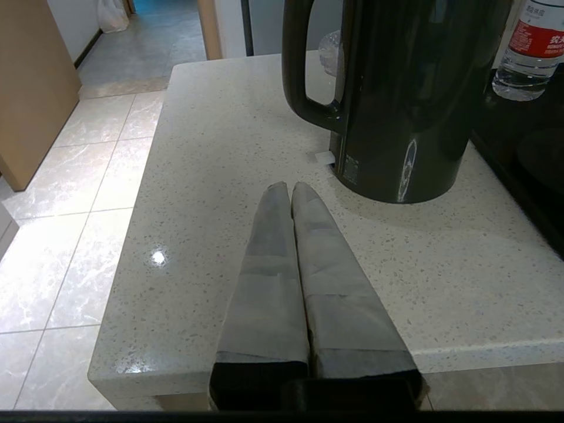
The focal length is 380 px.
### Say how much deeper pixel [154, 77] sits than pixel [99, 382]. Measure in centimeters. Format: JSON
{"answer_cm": 291}

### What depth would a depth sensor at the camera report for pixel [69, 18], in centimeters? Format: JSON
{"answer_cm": 331}

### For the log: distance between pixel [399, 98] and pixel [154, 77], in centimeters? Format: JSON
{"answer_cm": 325}

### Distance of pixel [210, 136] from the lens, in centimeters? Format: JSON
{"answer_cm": 54}

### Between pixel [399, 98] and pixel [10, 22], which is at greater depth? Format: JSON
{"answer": "pixel [10, 22]"}

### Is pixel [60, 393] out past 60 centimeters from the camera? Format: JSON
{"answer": true}

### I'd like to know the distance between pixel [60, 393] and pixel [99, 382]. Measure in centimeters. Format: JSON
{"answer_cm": 111}

